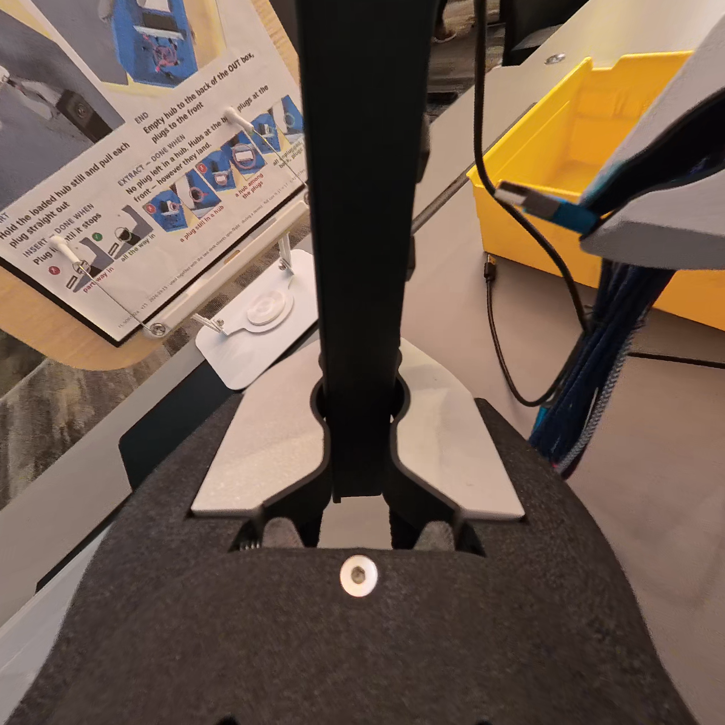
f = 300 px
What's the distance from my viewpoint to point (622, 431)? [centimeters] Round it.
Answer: 24cm
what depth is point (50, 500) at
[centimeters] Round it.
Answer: 41cm
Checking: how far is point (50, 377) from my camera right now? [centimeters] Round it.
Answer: 204cm
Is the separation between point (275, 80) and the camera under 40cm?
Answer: yes
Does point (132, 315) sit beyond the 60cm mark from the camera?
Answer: no
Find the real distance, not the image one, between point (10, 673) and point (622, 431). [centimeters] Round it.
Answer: 50cm
